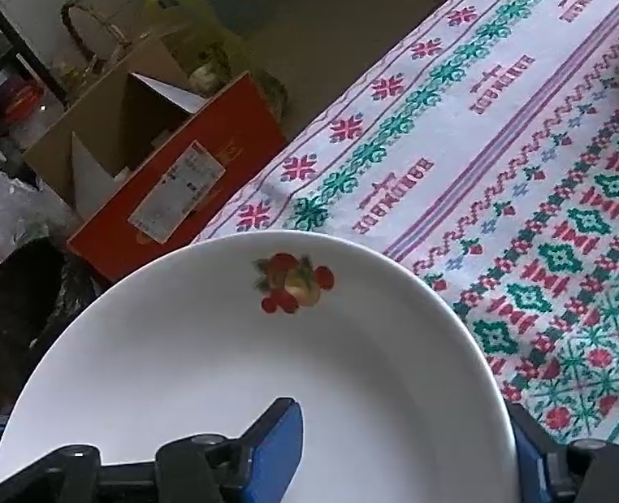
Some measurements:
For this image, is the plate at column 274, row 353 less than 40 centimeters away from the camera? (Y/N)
Y
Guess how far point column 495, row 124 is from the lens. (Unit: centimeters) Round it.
23 centimeters
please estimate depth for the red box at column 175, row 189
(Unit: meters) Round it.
0.75 meters
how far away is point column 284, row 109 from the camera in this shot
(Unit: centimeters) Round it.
126 centimeters
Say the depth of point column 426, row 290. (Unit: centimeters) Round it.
14 centimeters
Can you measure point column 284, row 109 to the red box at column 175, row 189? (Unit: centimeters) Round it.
57 centimeters
